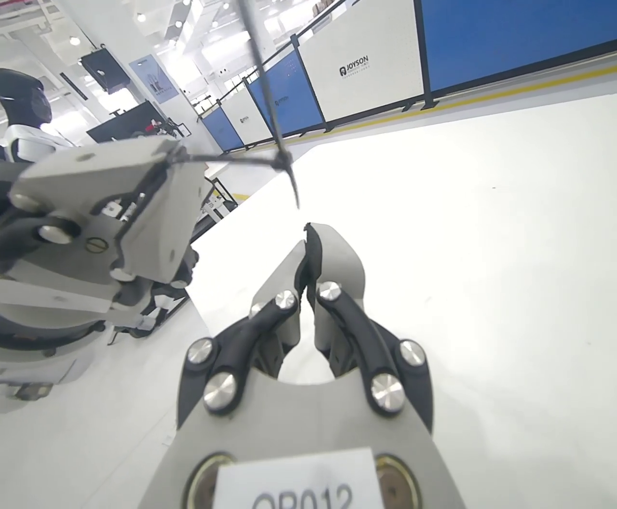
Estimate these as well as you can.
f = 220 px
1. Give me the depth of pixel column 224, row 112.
About 357.3 cm from the camera.
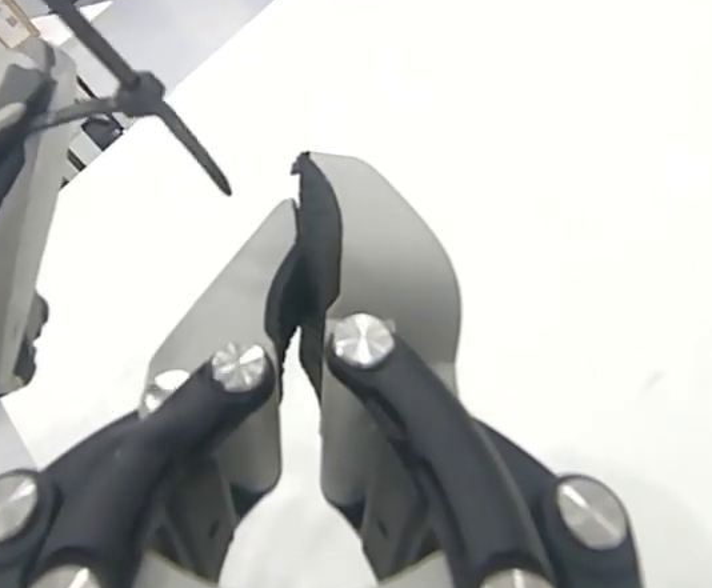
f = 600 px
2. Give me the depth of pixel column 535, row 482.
About 8.0 cm from the camera.
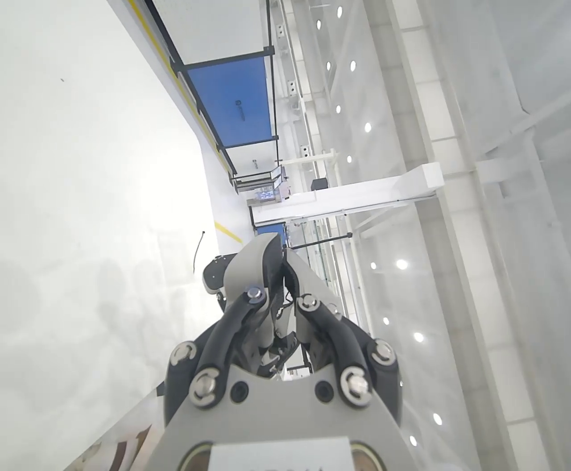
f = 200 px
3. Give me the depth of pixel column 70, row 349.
About 17.2 cm from the camera.
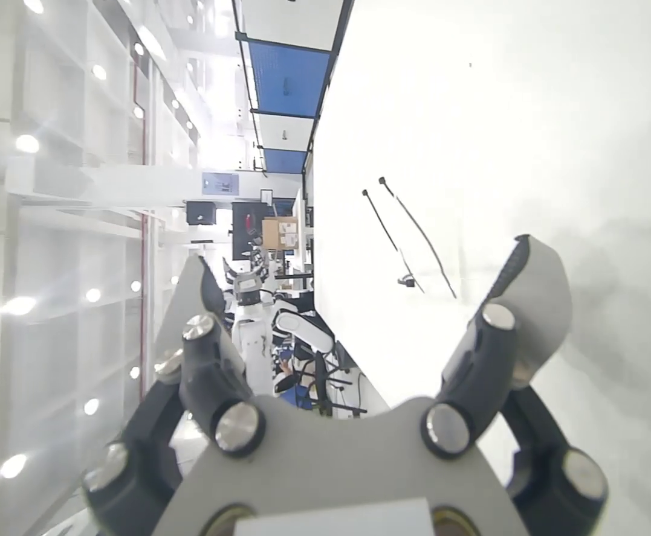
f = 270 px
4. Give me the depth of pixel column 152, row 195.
About 357.5 cm from the camera.
